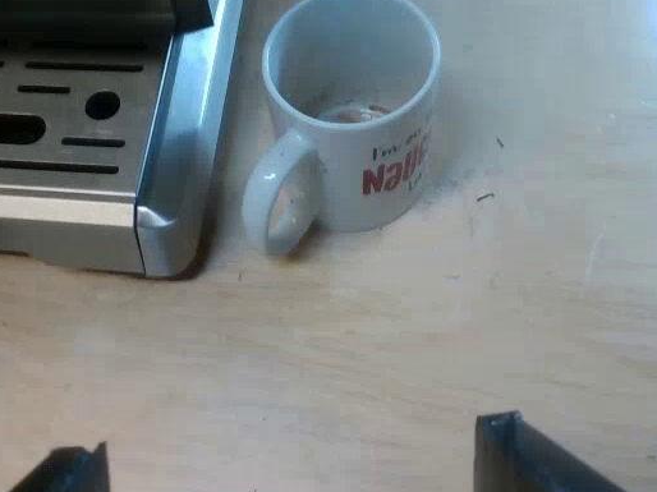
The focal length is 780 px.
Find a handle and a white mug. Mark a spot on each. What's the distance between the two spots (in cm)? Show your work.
Handle: at (293, 150), depth ≈ 35.9 cm
White mug: at (350, 61), depth ≈ 41.5 cm
Gap in the image plane ≈ 6.6 cm
Depth gap = 41.5 - 35.9 = 5.6 cm
Total distance = √(gap in the image plane² + depth gap²) = √(6.6² + 5.6²) = 8.7 cm
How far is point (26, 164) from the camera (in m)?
0.406
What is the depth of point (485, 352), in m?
0.398
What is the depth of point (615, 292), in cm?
40.3
